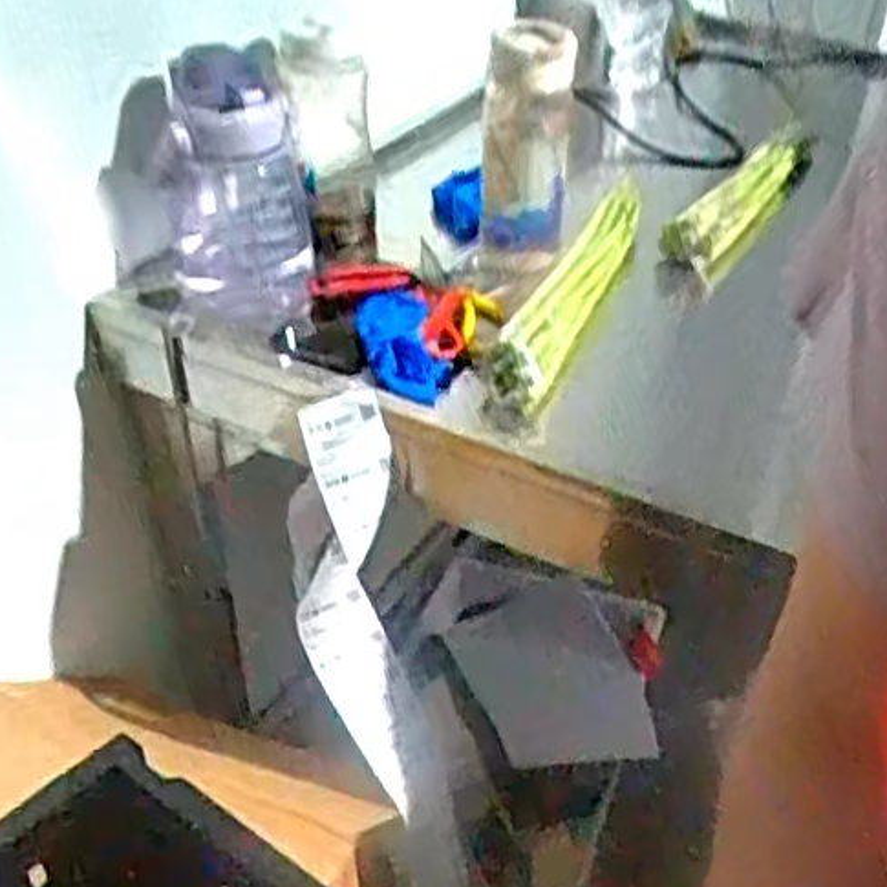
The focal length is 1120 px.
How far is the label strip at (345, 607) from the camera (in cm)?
85.3
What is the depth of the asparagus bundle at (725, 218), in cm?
117.1
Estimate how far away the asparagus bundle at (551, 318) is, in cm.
96.1
